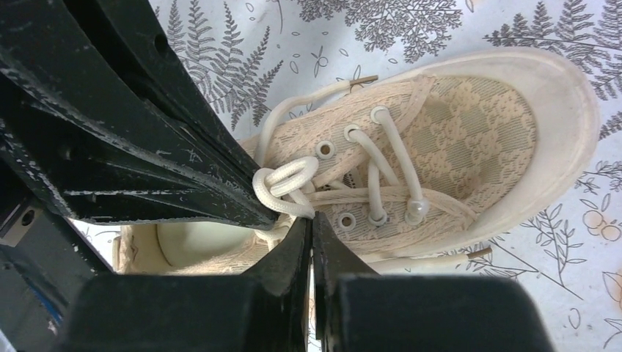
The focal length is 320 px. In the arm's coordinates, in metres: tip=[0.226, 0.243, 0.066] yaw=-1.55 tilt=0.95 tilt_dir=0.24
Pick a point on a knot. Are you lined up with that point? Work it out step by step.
Knot: pixel (279, 182)
Spot straight below the gripper: (341, 210)
Offset right in the picture ~ -0.007 m
Offset up in the picture ~ 0.016 m
Picture right, in the arm's axes = (cos(yaw), sin(yaw)) = (cos(-1.55), sin(-1.55)) = (0.021, -1.000)
Picture up, in the arm's axes = (-sin(yaw), cos(yaw)) = (1.000, 0.021)
Move = offset right * picture right + offset up * picture up = -0.007 * (0.021, -1.000) + 0.016 * (1.000, 0.021) = (0.016, 0.007) m
Goal = tip + move = (0.226, 0.243) + (0.016, 0.007) = (0.242, 0.250) m
Distance to move = sqrt(0.016**2 + 0.007**2) = 0.017 m
Lined up (within 0.02 m)? 0.017 < 0.02, so yes
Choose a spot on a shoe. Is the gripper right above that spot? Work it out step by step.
Shoe: pixel (435, 158)
Spot straight below the gripper: (341, 210)
Offset right in the picture ~ 0.057 m
Offset up in the picture ~ 0.029 m
Picture right, in the arm's axes = (cos(yaw), sin(yaw)) = (cos(-1.55), sin(-1.55)) = (0.021, -1.000)
Picture up, in the arm's axes = (-sin(yaw), cos(yaw)) = (1.000, 0.021)
Move = offset right * picture right + offset up * picture up = 0.057 * (0.021, -1.000) + 0.029 * (1.000, 0.021) = (0.030, -0.056) m
Goal = tip + move = (0.226, 0.243) + (0.030, -0.056) = (0.256, 0.187) m
Distance to move = sqrt(0.030**2 + (-0.056)**2) = 0.064 m
Lined up (within 0.02 m)? 0.064 >= 0.02, so no
